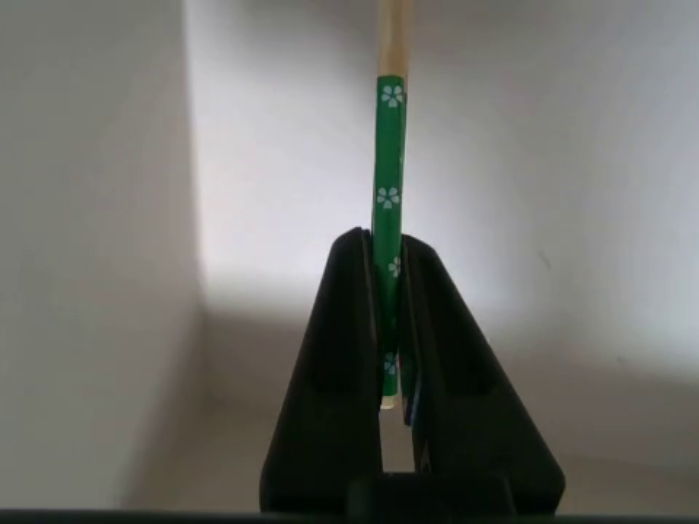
### What distance is there between the surface at (x=615, y=287) and the surface at (x=364, y=117) (centimetres)? Digits only.
14.5

### Is the surface at (x=619, y=334) at a shallower depth than the surface at (x=47, y=179)?
No.

### farther from camera: the surface at (x=664, y=376) or the surface at (x=364, y=117)?
surface at (x=664, y=376)

### Estimate depth: the surface at (x=615, y=287). Use centimetres. Digits only.
23.0

### From where this photo was taken, how far away is the surface at (x=603, y=485) (centimetres)? Digits only.
23.8

### For this image, determine the depth of the surface at (x=241, y=245). Use centimetres. Digits only.
23.2

### How far apart, point to point, are the surface at (x=664, y=376) and the surface at (x=241, y=245) (centimetres)? Digits only.
22.1

